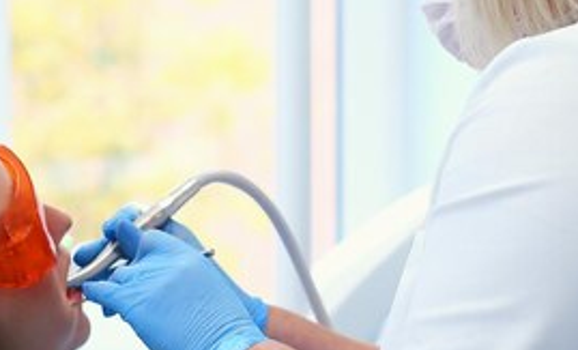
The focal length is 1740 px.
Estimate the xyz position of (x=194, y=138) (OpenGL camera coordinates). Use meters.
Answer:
(-0.26, 0.10, -4.80)

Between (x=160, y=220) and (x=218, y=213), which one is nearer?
(x=160, y=220)

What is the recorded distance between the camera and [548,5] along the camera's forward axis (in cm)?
142

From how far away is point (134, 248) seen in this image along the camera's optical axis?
1.72m

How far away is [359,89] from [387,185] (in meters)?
0.26

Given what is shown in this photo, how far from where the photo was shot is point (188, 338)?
1.51m

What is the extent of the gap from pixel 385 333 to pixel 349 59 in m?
2.97

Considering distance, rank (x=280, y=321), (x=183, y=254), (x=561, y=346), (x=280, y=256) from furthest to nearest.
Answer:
(x=280, y=256) → (x=280, y=321) → (x=183, y=254) → (x=561, y=346)

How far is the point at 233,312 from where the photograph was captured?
60.2 inches

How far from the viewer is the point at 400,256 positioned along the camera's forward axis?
285cm

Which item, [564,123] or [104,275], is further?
[104,275]

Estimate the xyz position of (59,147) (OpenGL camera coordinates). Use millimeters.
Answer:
(-612, 75, -4628)

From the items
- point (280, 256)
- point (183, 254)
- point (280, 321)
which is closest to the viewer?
point (183, 254)

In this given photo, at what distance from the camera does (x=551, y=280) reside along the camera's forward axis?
1237 millimetres

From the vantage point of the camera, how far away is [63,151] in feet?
15.2

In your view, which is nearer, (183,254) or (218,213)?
(183,254)

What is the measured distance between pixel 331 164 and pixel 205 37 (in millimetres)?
543

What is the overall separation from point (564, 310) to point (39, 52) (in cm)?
339

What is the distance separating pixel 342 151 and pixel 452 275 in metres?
3.24

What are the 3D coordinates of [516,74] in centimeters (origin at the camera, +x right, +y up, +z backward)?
(17, 8, -133)

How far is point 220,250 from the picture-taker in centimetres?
484

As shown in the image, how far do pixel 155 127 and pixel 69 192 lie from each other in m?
0.30

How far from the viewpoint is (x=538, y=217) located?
1.25m
